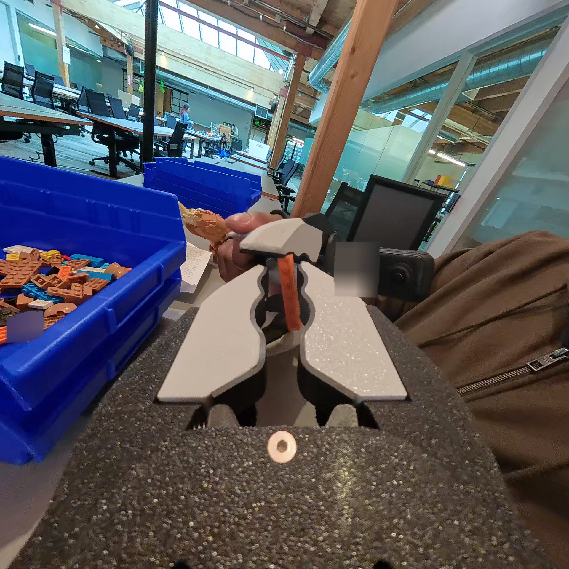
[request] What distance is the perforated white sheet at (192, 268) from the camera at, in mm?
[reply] Roughly 377 mm.
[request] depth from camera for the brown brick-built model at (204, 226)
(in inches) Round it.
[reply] Looks like 16 in.
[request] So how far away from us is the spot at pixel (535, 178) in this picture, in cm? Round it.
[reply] I'd estimate 156 cm.
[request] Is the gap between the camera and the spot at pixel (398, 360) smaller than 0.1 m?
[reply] yes
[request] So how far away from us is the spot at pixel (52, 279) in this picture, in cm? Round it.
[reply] Looks like 23 cm.
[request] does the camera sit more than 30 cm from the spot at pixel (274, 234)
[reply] no
